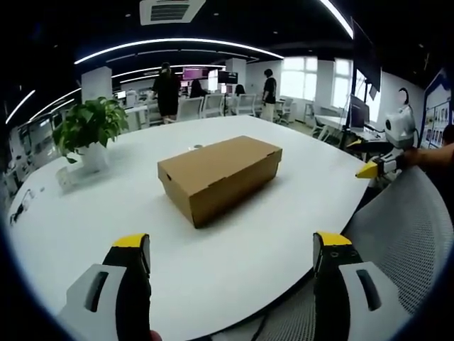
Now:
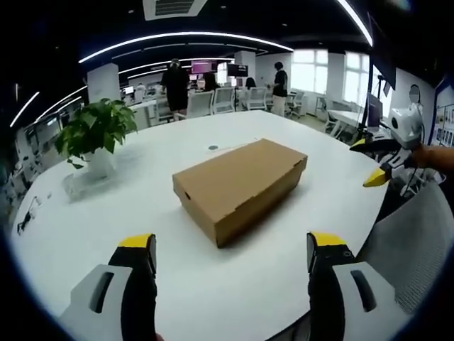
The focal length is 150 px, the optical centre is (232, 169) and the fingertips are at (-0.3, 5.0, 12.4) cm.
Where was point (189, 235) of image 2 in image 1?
[169, 217]
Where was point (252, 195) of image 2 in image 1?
[224, 176]
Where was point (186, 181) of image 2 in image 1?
[169, 166]
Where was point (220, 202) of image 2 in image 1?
[197, 181]
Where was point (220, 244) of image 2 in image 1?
[197, 223]
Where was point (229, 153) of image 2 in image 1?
[210, 146]
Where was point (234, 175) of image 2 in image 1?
[211, 161]
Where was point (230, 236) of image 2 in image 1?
[206, 216]
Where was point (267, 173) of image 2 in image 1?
[241, 160]
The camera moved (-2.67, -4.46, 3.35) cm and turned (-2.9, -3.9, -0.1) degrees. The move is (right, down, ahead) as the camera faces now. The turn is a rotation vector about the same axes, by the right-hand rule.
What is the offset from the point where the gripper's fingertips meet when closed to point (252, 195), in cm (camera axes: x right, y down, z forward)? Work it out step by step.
Match in image 1: (224, 176)
Lens distortion: small
Without the rotation = (224, 176) rotated by (2.9, 3.9, 0.1) degrees = (234, 168)
Disparity in y = 168 - 195 = -27 px
Pixels from centre = 168 - 169 = -1 px
Depth = (focal length * move down - pixels from centre * move ahead) / disparity = (150 * (-4.46) - (-1) * 3.35) / (-27) = (-669 - (-3.35)) / (-27) = -665.65 / (-27) = 24.7 cm
Right of the camera = (x - centre x) * depth / focal length = (252 - 232) * 24.7 / 150 = 3.3 cm
Down from the camera = (y - centre y) * depth / focal length = (195 - 169) * 24.7 / 150 = 4.3 cm
Offset = (right, down, depth) - fingertips = (3.3, 4.3, 24.7) - (-0.3, 5.0, 12.4) = (3.6, -0.7, 12.3) cm
Would the fingertips close on that exact spot? no
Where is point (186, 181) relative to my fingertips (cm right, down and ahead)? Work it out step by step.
Match in image 1: (169, 166)
Lens distortion: small
Without the rotation = (169, 166) rotated by (2.9, 3.9, 0.1) degrees = (181, 158)
Disparity in y = 158 - 181 = -23 px
Pixels from centre = 158 - 169 = -11 px
Depth = (focal length * move down - pixels from centre * move ahead) / disparity = (150 * (-4.46) - (-11) * 3.35) / (-23) = (-669 - (-36.85)) / (-23) = -632.15 / (-23) = 27.5 cm
Right of the camera ~ -8.6 cm
Down from the camera ~ 2.4 cm
Offset = (right, down, depth) - fingertips = (-8.6, 2.4, 27.5) - (-0.3, 5.0, 12.4) = (-8.3, -2.6, 15.1) cm
Would the fingertips close on that exact spot? no
